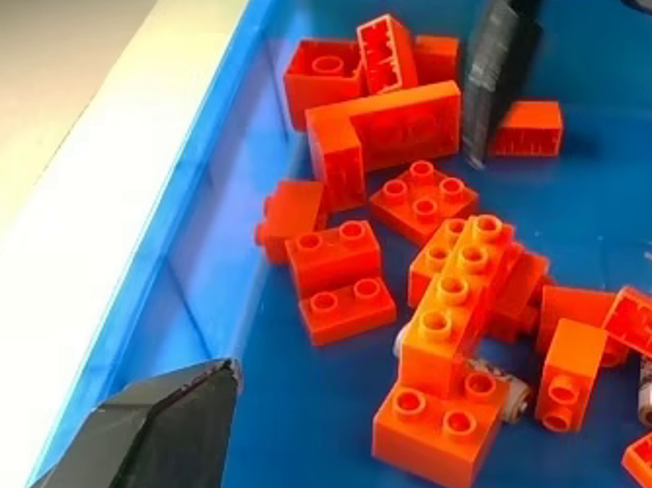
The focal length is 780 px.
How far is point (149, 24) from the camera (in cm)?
38.5
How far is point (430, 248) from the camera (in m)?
0.254
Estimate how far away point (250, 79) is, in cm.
26.4
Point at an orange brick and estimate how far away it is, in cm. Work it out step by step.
Location: (578, 344)
Edges: (552, 430), (583, 325)
Apparent span = sqrt((583 - 552)^2 + (430 - 325)^2) = 109 px
Real span: about 3.3 cm
Depth = focal length * real span / apparent span = 780 * 3.3 / 109 = 23.6 cm
